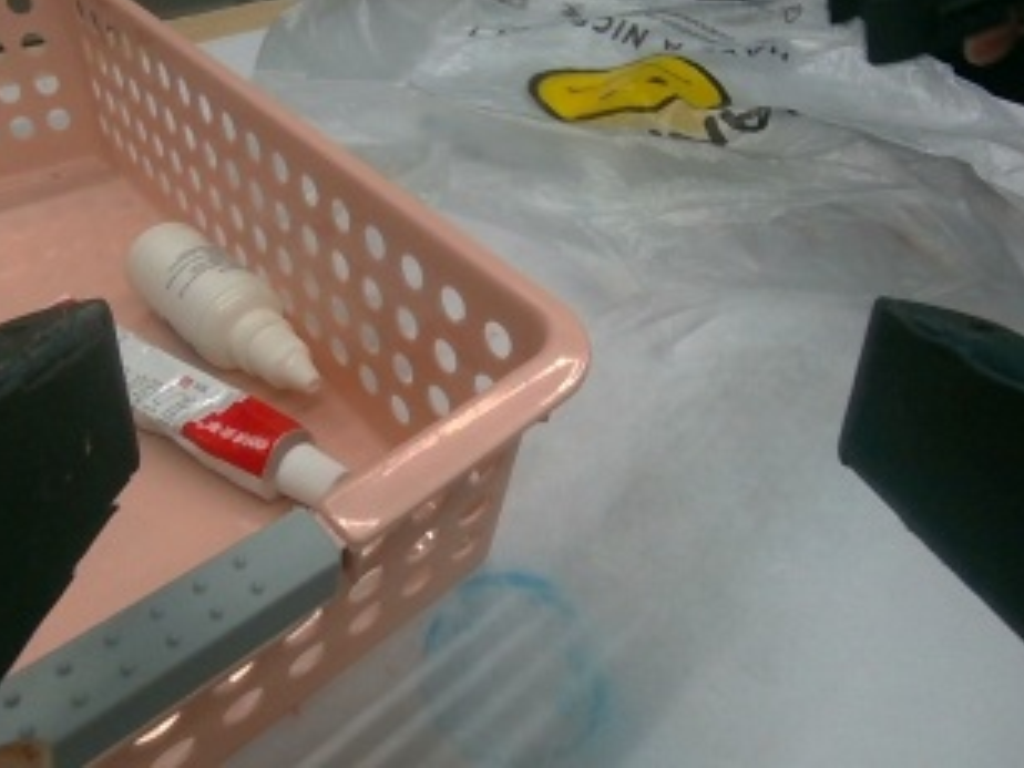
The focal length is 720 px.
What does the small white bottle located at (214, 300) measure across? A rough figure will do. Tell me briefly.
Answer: The small white bottle located at (214, 300): about 3 cm.
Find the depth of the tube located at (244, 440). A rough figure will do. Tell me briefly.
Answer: That's 20 cm.
